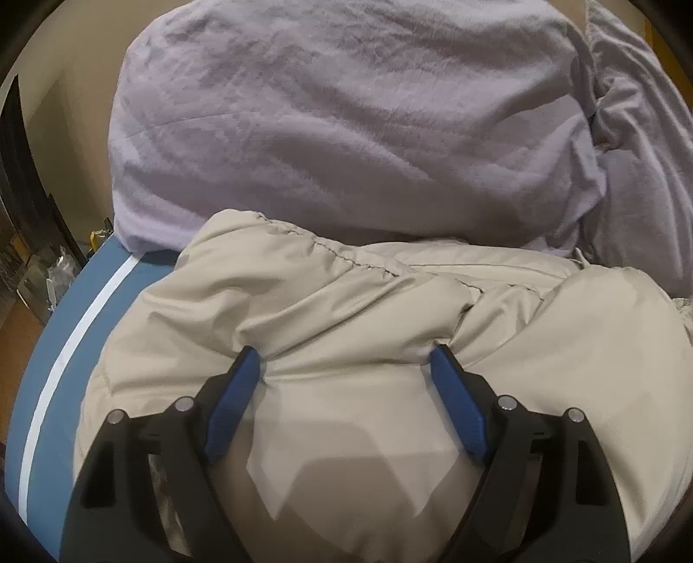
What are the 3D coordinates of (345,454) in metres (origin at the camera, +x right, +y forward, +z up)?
(0.000, 0.087, -0.065)

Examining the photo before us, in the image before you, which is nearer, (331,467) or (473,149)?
(331,467)

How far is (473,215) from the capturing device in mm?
195

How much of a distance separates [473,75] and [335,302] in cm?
18.7

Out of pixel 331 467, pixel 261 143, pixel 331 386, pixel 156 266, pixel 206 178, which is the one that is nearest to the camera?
pixel 331 467

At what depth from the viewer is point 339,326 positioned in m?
0.115

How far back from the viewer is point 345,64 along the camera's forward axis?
0.457 feet

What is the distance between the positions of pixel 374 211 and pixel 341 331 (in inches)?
4.74

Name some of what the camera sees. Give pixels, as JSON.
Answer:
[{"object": "bed", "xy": [65, 346]}]

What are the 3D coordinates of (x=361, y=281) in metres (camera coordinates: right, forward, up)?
(0.007, 0.120, 0.001)

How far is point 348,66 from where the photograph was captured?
14.0 cm

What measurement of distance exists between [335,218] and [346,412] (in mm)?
154

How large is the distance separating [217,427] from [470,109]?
0.728ft

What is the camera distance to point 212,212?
0.226m

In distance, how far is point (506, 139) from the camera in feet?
0.510

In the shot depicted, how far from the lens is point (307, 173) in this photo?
0.188m

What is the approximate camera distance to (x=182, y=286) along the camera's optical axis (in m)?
0.105

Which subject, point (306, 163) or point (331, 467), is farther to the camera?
point (306, 163)
